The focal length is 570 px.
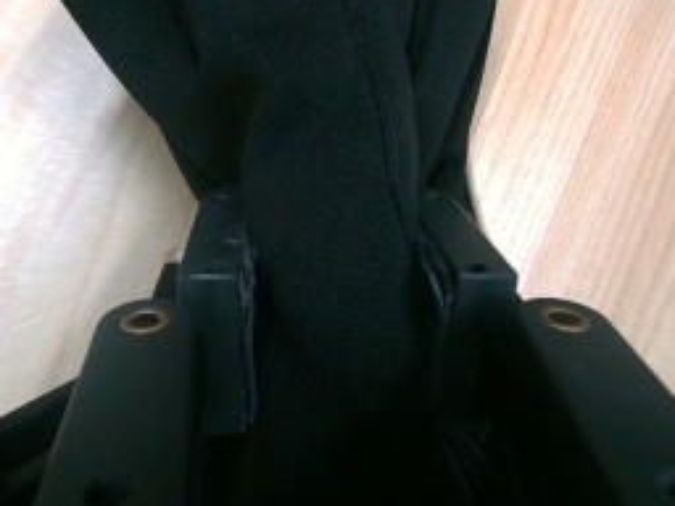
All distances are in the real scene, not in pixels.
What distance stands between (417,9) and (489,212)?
0.187 feet

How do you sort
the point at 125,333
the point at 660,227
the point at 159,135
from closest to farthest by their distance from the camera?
the point at 125,333, the point at 159,135, the point at 660,227

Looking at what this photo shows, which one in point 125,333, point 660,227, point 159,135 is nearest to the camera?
point 125,333

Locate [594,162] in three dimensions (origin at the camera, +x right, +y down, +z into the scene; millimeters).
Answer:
(66, -24, 154)

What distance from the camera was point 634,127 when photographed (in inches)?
6.27

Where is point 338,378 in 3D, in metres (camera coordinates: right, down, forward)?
(0.000, 0.019, 0.089)

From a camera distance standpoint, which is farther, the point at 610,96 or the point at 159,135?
the point at 610,96

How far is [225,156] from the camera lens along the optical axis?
102 millimetres

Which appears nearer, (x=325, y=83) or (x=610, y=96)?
(x=325, y=83)

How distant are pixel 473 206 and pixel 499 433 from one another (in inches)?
2.87

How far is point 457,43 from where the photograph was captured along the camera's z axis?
0.354 feet

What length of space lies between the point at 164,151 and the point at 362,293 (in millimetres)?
65

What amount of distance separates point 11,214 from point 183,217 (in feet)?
0.12

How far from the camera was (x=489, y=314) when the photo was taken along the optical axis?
8.4 cm

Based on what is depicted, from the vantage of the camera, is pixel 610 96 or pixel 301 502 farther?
pixel 610 96

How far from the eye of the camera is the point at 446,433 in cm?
9.0

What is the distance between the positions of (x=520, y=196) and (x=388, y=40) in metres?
0.07

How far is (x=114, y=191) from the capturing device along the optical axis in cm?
12.3

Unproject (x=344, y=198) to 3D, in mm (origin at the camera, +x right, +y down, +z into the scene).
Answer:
(1, -8, 88)

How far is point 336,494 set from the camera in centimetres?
8.9

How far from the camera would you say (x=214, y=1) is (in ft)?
0.29

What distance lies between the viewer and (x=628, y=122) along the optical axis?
6.27 inches
